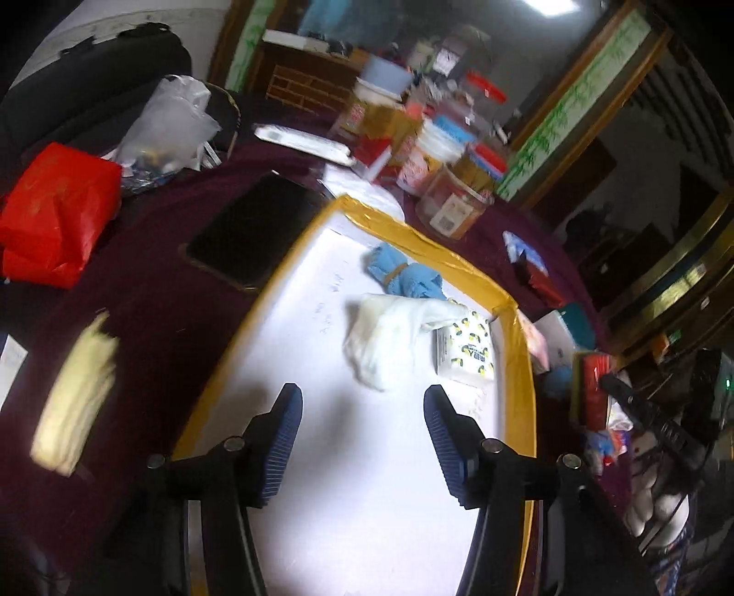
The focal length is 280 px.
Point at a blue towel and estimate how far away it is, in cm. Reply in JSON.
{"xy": [416, 280], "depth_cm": 23.2}
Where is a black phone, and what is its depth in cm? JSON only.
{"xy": [256, 230], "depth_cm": 22.4}
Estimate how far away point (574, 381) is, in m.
0.23
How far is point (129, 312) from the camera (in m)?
0.14
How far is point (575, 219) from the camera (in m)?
2.47
